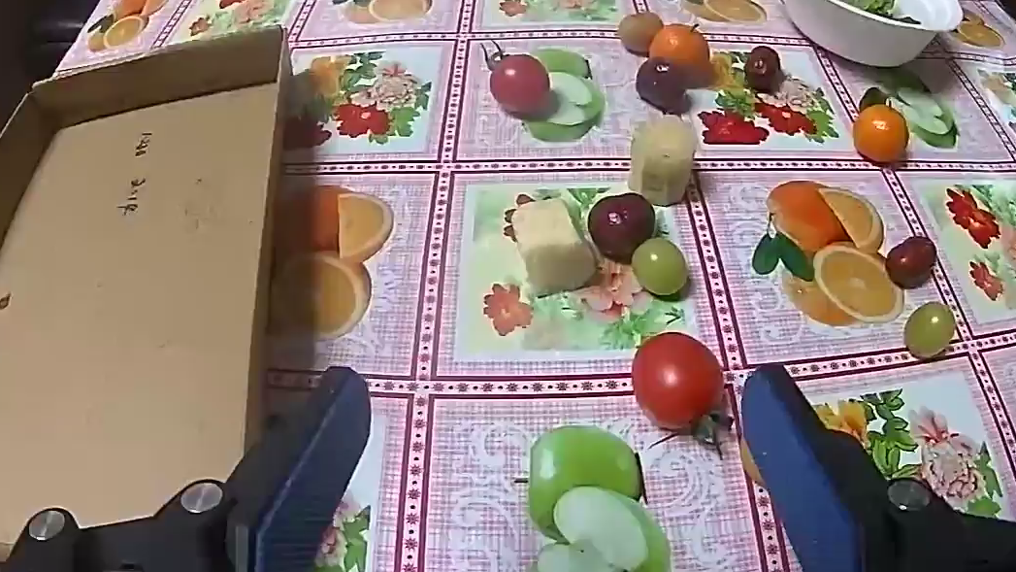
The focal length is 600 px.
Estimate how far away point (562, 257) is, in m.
0.233
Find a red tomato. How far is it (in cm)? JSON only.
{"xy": [679, 381], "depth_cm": 19.4}
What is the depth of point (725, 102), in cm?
34.0
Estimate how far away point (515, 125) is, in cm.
32.2
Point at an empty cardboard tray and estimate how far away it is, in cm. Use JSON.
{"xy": [100, 279], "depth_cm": 23.3}
